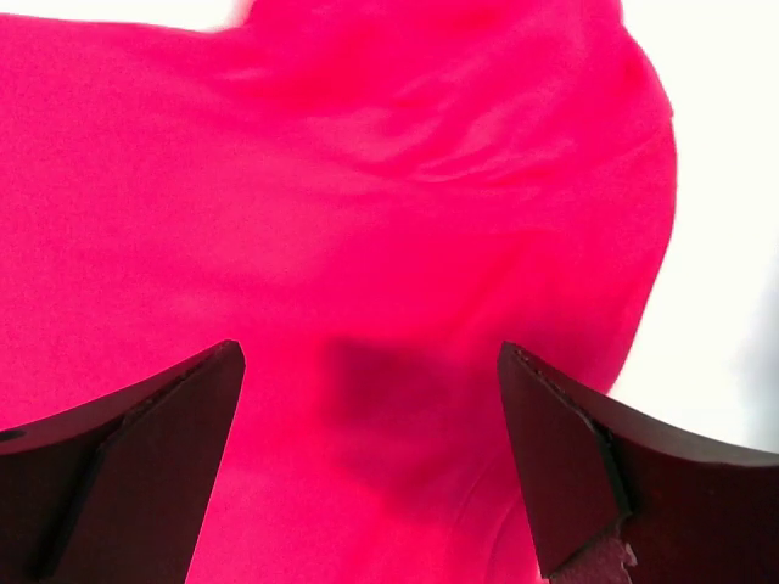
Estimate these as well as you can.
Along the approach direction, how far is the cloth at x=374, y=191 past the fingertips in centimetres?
About 8.3 centimeters.
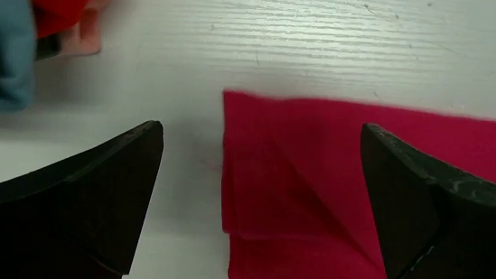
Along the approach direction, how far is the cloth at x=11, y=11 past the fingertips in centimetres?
About 2.5 centimeters.
